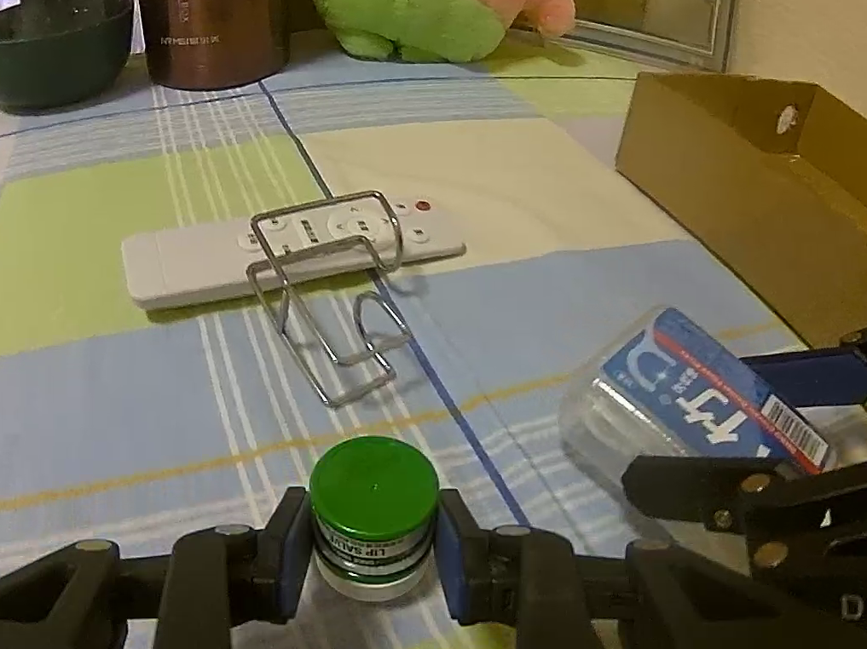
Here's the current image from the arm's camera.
From the camera's view, would pushing the green-capped little jar at 372,489 on its right side make it slide toward the white remote at 191,266?
=> yes
For someone opposite the camera, to bring the blue label at 674,370 closer to the white remote at 191,266, should I say move it to your left or right?
=> right
Turn the picture upside down. Is the green-capped little jar at 372,489 now to the left or right of the blue label at 674,370?
=> right
Considering only the white remote at 191,266 and the green-capped little jar at 372,489, is the white remote at 191,266 in the background or the foreground?
=> the background
Which side, right or left, should the arm veer to deliberately nudge the cardboard box at 774,174?
=> right
